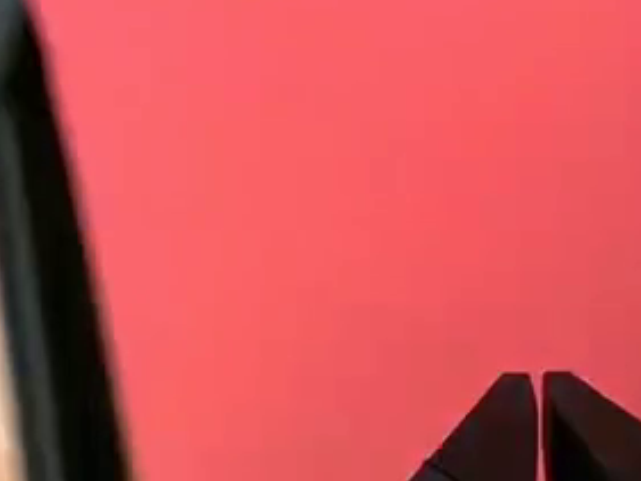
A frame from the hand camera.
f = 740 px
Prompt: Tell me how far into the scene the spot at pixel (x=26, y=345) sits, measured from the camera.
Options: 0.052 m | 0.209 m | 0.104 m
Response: 0.209 m

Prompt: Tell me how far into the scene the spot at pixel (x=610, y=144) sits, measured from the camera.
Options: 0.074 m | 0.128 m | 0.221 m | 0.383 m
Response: 0.128 m

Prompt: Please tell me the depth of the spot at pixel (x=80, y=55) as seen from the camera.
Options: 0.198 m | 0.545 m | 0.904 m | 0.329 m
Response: 0.198 m

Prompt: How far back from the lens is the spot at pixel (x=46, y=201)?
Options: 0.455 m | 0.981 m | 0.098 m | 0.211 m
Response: 0.211 m

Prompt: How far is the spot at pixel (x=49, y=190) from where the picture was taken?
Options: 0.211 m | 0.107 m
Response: 0.211 m

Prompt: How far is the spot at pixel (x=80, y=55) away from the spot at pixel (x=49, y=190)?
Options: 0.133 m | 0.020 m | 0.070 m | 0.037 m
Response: 0.037 m

